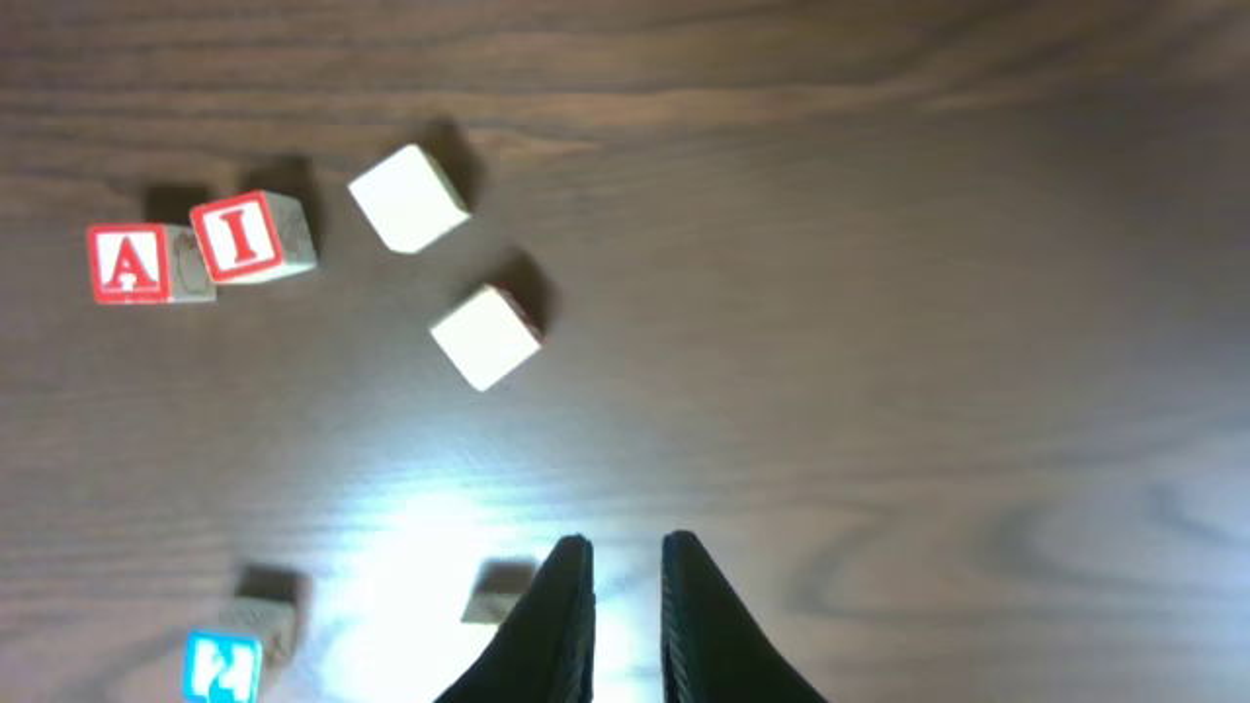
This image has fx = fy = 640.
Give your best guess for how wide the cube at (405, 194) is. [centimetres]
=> 3.4 centimetres
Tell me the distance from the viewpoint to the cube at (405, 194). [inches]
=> 9.5 inches
